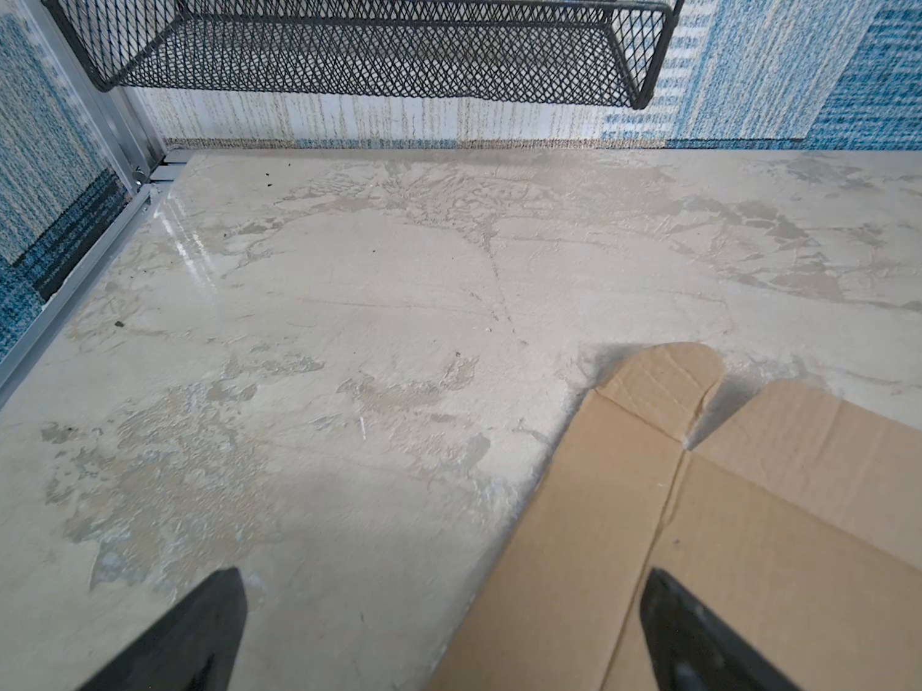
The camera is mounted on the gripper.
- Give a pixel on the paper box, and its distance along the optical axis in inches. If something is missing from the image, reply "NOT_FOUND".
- 767,562, 6 inches
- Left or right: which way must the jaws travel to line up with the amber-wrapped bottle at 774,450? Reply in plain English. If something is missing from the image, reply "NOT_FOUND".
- NOT_FOUND
